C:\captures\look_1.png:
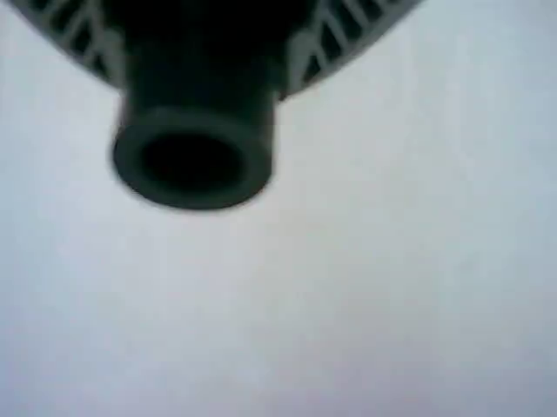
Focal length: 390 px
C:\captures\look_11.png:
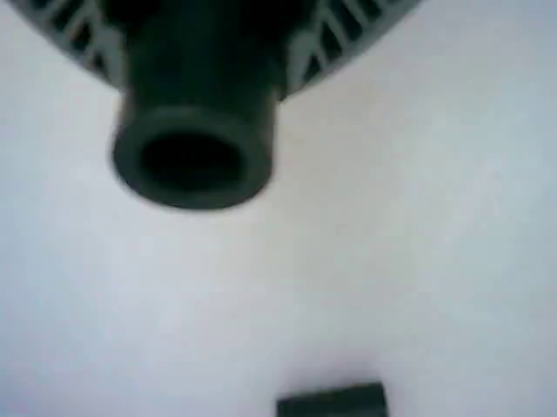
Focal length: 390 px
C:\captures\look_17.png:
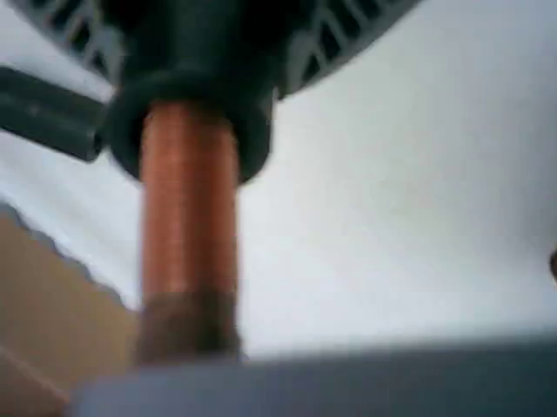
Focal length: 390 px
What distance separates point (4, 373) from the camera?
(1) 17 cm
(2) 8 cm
1
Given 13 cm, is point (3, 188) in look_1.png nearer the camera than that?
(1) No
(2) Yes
1
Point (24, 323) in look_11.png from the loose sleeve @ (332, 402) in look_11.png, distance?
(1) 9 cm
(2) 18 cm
2
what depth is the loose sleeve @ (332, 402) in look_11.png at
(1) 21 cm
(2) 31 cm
1
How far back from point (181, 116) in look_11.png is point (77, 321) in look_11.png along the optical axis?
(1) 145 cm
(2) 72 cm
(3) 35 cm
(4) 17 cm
4
